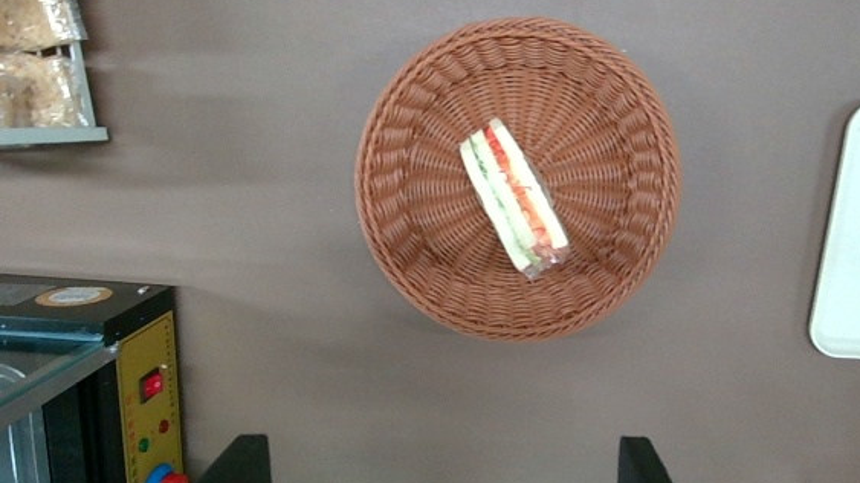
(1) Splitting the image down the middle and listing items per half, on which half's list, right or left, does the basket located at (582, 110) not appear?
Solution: Left.
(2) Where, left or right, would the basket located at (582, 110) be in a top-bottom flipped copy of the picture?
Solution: Right.
